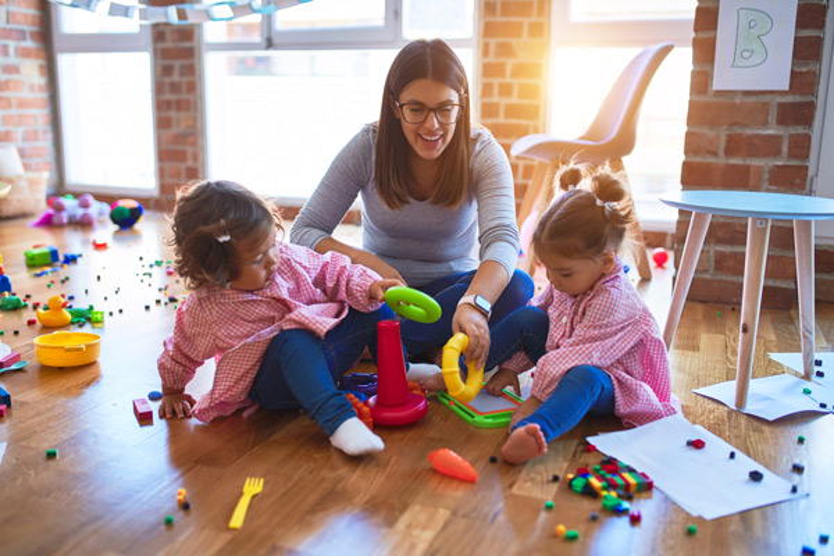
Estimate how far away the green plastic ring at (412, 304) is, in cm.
145.9
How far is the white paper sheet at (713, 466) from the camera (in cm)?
132.0
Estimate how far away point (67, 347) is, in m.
1.828
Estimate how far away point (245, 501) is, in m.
1.212
